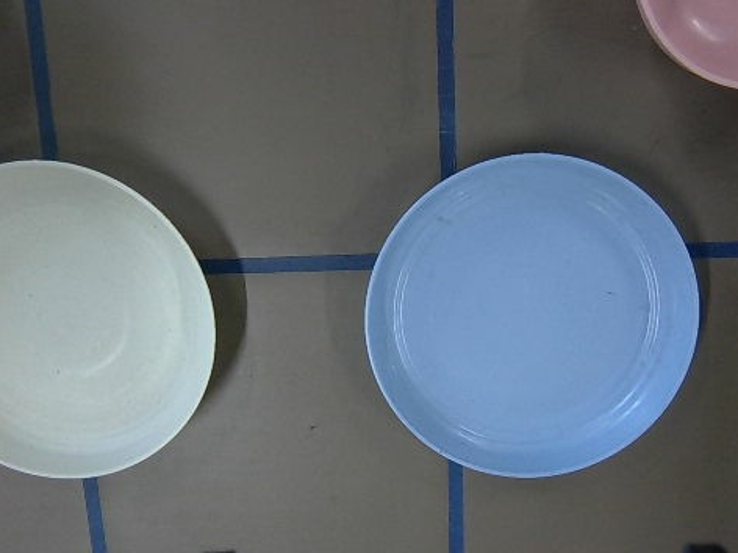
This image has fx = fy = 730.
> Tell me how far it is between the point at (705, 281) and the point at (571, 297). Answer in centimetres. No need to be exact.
8
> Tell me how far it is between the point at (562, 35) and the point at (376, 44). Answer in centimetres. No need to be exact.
11
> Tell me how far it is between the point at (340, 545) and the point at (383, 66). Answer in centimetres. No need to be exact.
32
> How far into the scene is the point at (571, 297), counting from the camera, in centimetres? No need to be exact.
45
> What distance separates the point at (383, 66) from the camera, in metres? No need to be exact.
0.44
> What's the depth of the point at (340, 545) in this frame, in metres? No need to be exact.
0.49
